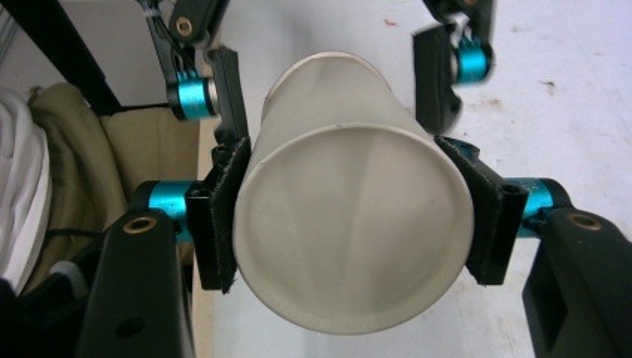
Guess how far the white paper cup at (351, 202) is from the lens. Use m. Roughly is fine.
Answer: 0.07 m
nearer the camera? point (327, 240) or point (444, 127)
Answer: Point (327, 240)
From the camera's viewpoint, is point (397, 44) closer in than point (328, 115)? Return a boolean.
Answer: False
